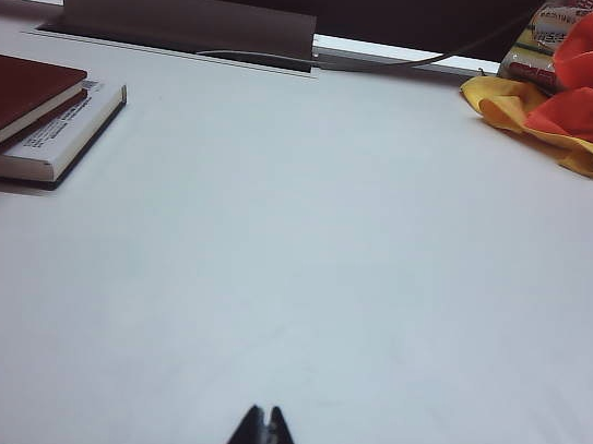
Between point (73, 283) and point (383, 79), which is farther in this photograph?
point (383, 79)

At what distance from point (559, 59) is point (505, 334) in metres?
0.441

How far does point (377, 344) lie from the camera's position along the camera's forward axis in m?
0.291

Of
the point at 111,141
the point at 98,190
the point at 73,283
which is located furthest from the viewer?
the point at 111,141

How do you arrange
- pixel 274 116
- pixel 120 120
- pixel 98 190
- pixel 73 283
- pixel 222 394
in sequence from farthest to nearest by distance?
pixel 274 116 → pixel 120 120 → pixel 98 190 → pixel 73 283 → pixel 222 394

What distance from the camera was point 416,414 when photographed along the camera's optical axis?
0.256 metres

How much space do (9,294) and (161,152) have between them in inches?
7.58

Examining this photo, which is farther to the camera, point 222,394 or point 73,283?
point 73,283

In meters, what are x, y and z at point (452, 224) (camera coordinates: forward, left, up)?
(0.413, -0.131, -0.002)

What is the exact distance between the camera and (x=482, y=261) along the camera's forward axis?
1.232 feet

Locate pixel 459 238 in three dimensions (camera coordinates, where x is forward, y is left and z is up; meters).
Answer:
(0.397, -0.131, -0.013)

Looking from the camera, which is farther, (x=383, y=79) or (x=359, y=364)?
(x=383, y=79)

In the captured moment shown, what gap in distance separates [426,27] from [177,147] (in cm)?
50.9

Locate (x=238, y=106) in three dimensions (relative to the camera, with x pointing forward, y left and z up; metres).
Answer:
(0.552, 0.064, 0.129)

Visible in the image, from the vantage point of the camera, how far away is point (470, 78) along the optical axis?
776 millimetres

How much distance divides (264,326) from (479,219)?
0.230 metres

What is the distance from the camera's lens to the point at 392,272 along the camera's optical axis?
13.74 inches

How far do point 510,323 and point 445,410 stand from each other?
0.094 m

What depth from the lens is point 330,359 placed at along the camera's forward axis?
0.277m

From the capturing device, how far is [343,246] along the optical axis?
365 millimetres

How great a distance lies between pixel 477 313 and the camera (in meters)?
0.325

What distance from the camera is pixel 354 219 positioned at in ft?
1.300

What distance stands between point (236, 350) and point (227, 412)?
0.038 m
